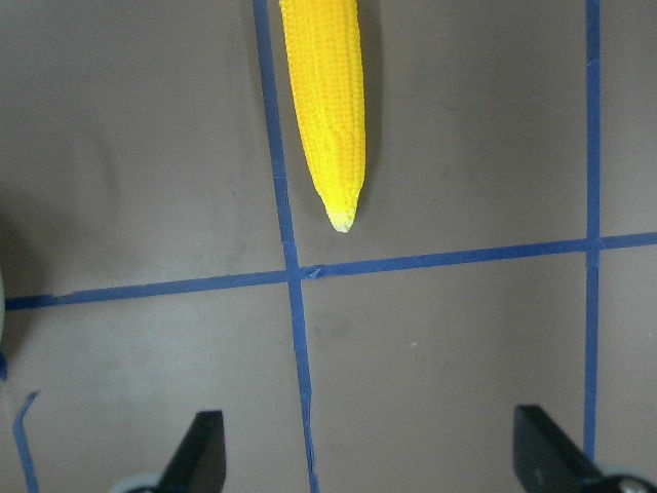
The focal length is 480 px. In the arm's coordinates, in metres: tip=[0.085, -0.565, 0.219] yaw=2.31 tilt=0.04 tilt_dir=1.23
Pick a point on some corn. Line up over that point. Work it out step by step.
Corn: at (322, 35)
Spot straight below the gripper: (343, 283)
Offset right in the picture ≈ -0.010 m
Offset up in the picture ≈ 0.170 m
Picture right, in the arm's axes = (cos(yaw), sin(yaw)) = (cos(2.31), sin(2.31)) = (-0.674, 0.739)
Picture up, in the arm's axes = (-sin(yaw), cos(yaw)) = (-0.739, -0.674)
Move = offset right × picture right + offset up × picture up = -0.010 × (-0.674, 0.739) + 0.170 × (-0.739, -0.674) = (-0.119, -0.122) m
New position = tip + move = (0.085, -0.565) + (-0.119, -0.122) = (-0.034, -0.687) m
Length of the move = √((-0.119)² + (-0.122)²) = 0.170 m
Already lined up (within 0.02 m)? 0.170 ≥ 0.02, so no
